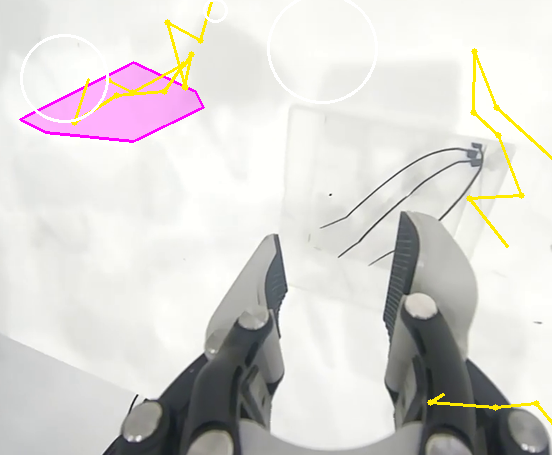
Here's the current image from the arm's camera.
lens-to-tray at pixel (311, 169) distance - 7.3 inches
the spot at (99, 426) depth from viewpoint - 77.4 inches
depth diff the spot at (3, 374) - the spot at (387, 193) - 79.8 inches
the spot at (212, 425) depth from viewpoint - 2.5 inches
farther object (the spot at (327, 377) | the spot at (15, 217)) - the spot at (15, 217)
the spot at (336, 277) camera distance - 8.0 inches
